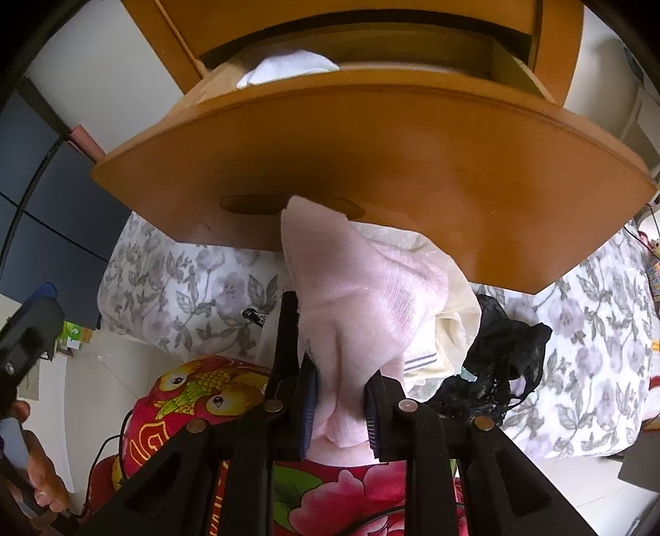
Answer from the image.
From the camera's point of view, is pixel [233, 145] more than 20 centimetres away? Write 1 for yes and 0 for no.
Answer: 0
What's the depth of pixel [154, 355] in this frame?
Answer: 84.6 centimetres.
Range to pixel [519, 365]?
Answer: 21.4 centimetres.
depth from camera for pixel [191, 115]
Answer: 8.5 centimetres.
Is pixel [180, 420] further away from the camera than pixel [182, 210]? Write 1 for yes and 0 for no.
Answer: 0
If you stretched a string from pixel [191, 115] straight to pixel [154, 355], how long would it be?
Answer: 108.7 centimetres.
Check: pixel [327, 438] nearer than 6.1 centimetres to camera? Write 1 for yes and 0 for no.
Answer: 0
